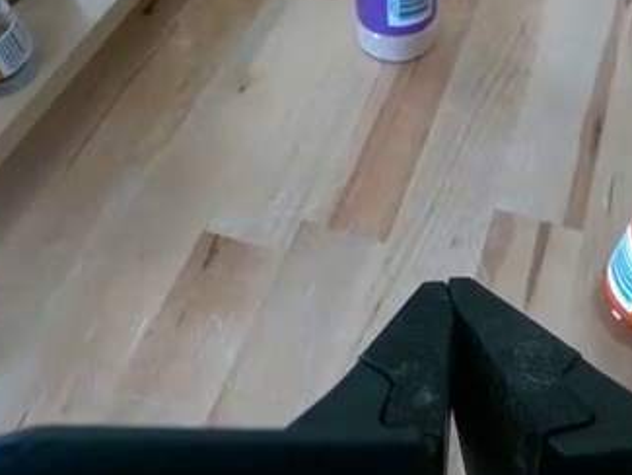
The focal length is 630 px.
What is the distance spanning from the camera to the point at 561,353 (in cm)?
7.3

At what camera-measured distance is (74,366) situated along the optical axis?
0.29 m

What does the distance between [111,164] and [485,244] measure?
200mm

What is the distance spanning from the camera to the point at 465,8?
14.99 inches

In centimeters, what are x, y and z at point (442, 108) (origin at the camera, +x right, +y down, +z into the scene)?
(7.0, -7.2, 34.1)

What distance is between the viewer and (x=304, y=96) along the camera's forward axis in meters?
0.36

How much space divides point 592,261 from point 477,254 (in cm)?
5.3

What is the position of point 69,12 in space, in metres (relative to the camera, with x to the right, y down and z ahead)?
(-0.132, -0.121, 0.346)

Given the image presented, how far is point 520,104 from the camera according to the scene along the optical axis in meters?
0.34

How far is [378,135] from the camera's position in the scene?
336 millimetres

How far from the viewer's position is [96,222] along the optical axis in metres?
0.33

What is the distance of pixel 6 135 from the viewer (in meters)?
0.31

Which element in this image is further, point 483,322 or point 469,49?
point 469,49

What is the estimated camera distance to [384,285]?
290mm

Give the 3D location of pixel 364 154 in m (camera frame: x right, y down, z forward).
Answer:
(0.026, -0.044, 0.330)

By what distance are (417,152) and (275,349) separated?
4.92 inches

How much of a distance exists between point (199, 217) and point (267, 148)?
52 mm

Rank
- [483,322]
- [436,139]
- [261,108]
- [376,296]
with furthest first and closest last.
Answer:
[261,108]
[436,139]
[376,296]
[483,322]

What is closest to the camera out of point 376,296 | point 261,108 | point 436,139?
point 376,296

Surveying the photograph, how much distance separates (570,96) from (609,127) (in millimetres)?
29

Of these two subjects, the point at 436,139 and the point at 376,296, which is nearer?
the point at 376,296

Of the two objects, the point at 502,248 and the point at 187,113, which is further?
the point at 187,113

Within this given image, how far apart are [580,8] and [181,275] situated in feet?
0.94
